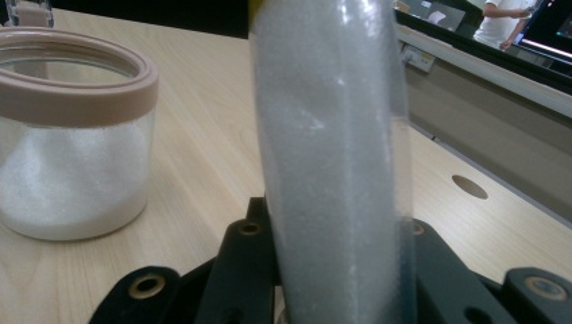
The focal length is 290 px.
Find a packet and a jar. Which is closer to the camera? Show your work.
Packet: at (335, 162), depth: about 6.0 cm
Jar: at (72, 135), depth: about 12.8 cm
Comparison: 6.0 < 12.8
Answer: packet
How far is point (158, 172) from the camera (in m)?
0.234
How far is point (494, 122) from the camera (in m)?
0.700
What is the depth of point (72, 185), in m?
0.143
